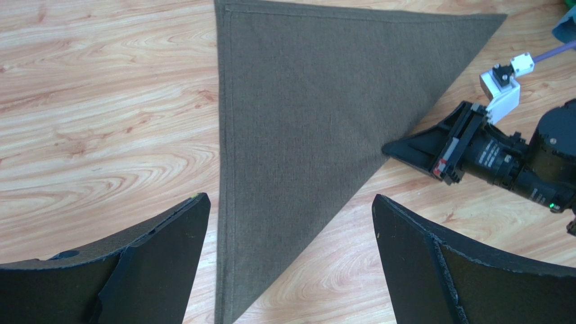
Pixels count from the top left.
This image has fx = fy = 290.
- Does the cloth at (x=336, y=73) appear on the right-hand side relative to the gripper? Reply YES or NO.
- YES.
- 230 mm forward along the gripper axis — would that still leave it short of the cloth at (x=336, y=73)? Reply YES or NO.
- YES.
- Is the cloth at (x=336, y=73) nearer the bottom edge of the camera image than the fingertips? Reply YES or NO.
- NO.
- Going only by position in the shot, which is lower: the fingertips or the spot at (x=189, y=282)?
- The spot at (x=189, y=282).
